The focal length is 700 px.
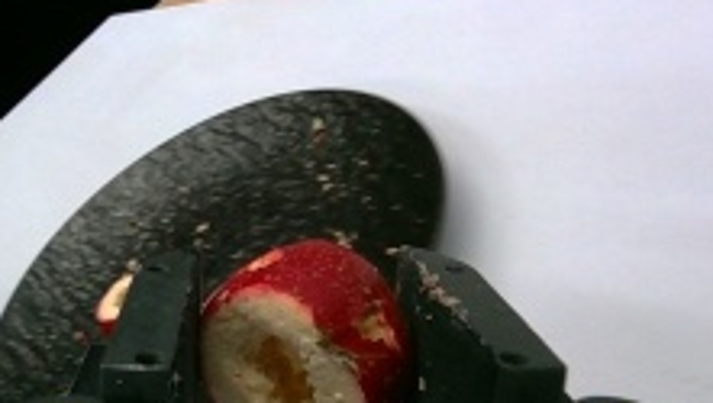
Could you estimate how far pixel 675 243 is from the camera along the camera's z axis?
0.730ft

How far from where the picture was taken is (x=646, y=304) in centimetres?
21.1

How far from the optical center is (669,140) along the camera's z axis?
25.4 cm

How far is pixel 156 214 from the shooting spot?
0.33m

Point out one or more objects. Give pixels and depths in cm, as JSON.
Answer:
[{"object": "plate", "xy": [253, 198], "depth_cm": 31.1}]

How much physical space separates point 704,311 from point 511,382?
15.2 centimetres

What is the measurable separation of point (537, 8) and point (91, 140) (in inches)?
11.90

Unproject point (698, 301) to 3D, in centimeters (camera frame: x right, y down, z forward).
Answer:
(9.1, 2.8, 20.6)

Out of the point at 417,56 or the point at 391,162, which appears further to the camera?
the point at 417,56

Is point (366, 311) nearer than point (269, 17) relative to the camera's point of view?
Yes

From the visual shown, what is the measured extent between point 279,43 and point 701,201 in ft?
0.94

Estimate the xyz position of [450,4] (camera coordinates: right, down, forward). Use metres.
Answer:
(0.047, -0.103, 0.389)

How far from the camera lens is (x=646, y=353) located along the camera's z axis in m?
0.20

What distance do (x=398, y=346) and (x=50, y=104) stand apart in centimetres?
57.3

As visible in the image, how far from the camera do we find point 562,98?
29.3 centimetres

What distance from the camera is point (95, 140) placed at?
477 millimetres

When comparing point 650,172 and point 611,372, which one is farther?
point 650,172

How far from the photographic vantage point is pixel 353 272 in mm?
90
